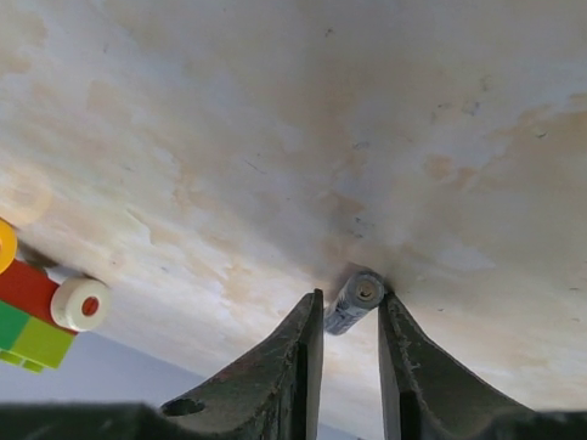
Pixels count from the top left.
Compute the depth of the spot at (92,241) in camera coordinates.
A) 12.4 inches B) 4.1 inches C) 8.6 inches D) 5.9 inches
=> C) 8.6 inches
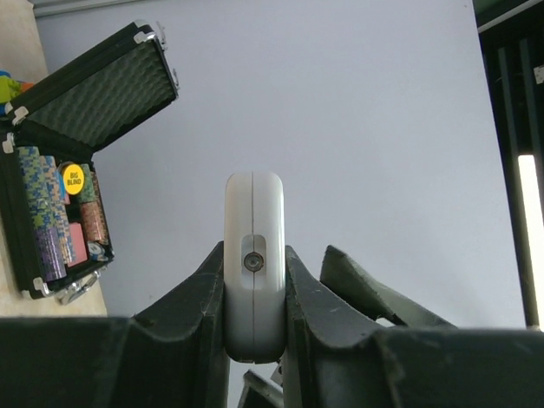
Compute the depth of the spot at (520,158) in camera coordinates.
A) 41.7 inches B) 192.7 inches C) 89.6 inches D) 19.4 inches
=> C) 89.6 inches
